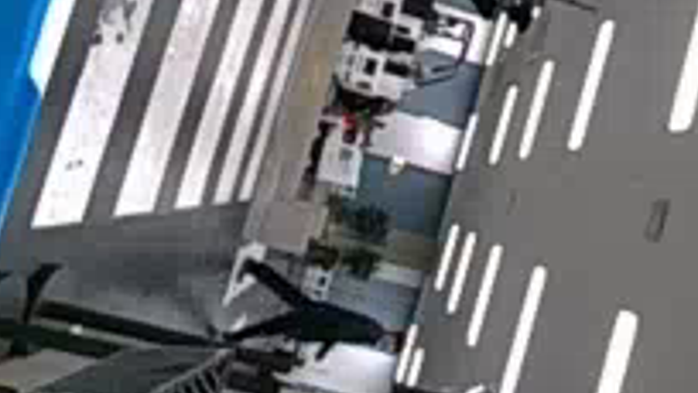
Calculate the distance from pixel (514, 5) to pixel (600, 227).
1) 2.53 meters 2) 4.97 meters 3) 9.76 meters
1)

Where along the depth axis is pixel (665, 83), counting from the camera?
1) 4.67 meters 2) 8.03 meters
1)

Pixel (665, 83) from pixel (326, 251), distance?
1) 7.25 meters 2) 34.37 meters 3) 15.78 meters
1)

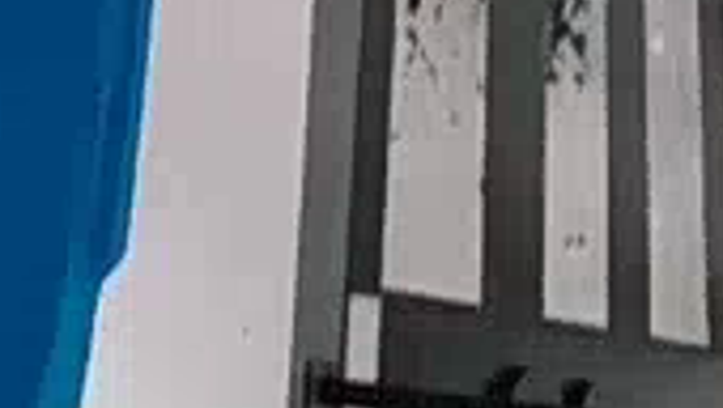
Calculate the distance from pixel (461, 146) to pixel (542, 193).
1) 0.27 meters 2) 0.61 meters 3) 0.41 meters 4) 0.18 meters
3)

Where along the depth axis is pixel (482, 227), counting from the camera?
1) 9.33 meters 2) 2.21 meters 3) 4.54 meters
2)

Pixel (146, 405) from pixel (657, 303), distance?
1) 2.87 meters 2) 5.08 meters 3) 9.01 meters
1)

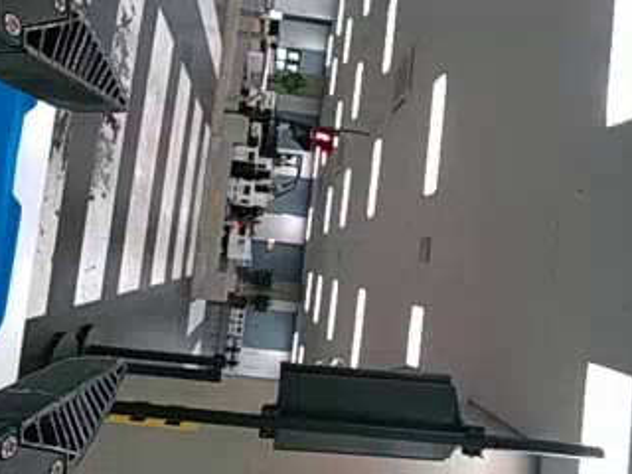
Calculate the distance from pixel (546, 277) to pixel (506, 364).
1) 0.21 meters 2) 0.37 meters 3) 0.65 meters
3)

Where along the depth axis is pixel (453, 348), counting from the camera?
1) 1.04 meters 2) 1.57 meters 3) 3.59 meters 4) 2.38 meters
3)

Pixel (395, 214) from pixel (593, 89), distance?
1) 6.58 meters 2) 3.26 meters
2)

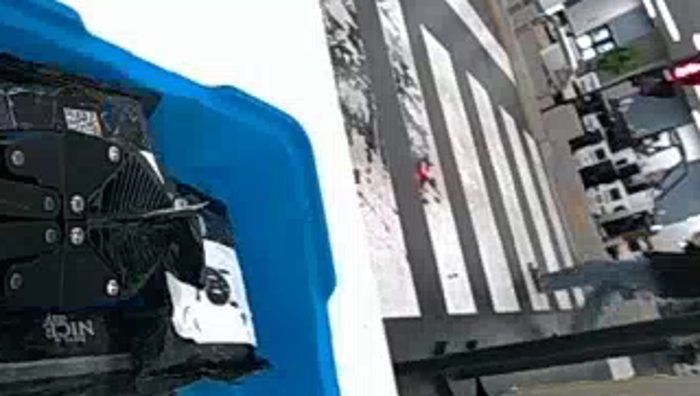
Calculate the distance from pixel (421, 276) to pixel (101, 394).
1) 2.16 meters 2) 1.17 meters
1)

Where along the depth axis is pixel (149, 322), counting from the camera?
1) 0.39 meters 2) 0.22 meters
2)

Pixel (545, 377) from pixel (149, 322), distance?
1) 5.64 meters 2) 3.69 meters
2)

